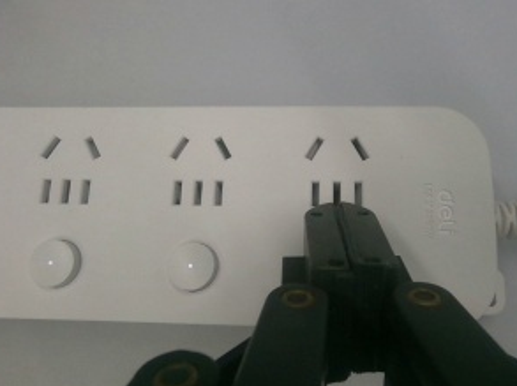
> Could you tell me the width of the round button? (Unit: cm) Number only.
1.4
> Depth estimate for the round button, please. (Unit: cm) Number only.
11.2
